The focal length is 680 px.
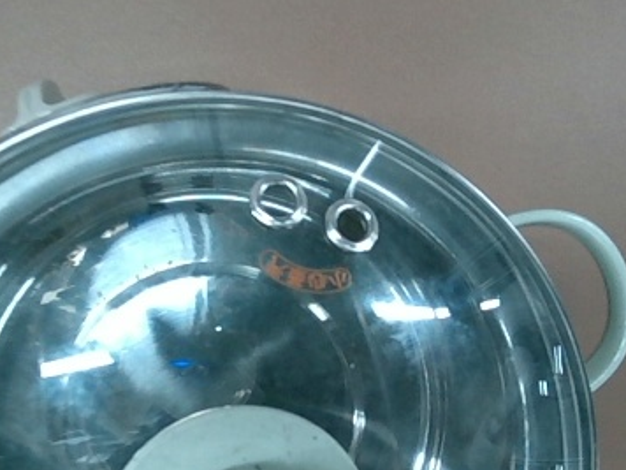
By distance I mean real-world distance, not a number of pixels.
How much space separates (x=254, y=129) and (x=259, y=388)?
85 mm

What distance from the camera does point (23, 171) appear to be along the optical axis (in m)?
0.190

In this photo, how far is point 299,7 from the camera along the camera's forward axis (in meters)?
0.345

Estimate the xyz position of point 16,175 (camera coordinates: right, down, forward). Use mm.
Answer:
(-83, -17, 190)

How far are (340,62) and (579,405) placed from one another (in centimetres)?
20.2

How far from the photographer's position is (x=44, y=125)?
186 mm

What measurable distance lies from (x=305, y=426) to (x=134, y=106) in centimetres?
10.0

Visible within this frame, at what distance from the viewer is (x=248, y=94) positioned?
0.196 metres

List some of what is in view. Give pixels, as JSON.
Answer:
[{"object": "clear glass lid", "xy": [83, 314]}]

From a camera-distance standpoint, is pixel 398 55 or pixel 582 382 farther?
pixel 398 55

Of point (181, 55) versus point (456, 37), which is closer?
point (181, 55)

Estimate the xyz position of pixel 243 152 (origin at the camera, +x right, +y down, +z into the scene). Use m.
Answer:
(-0.021, -0.024, 0.205)

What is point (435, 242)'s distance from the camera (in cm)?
22.1

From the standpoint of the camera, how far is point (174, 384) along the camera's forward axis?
0.218m

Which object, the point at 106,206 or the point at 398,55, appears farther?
the point at 398,55

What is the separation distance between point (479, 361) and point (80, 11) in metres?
0.239

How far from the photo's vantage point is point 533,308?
0.744 feet

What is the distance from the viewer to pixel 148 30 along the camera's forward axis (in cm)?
32.8
